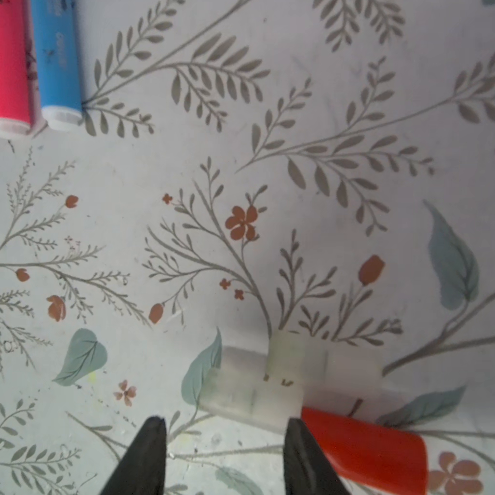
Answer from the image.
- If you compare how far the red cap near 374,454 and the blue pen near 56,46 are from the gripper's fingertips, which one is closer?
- The red cap
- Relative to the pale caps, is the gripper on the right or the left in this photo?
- Left
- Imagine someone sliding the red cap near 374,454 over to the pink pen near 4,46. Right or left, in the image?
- Left
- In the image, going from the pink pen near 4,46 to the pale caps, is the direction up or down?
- Down
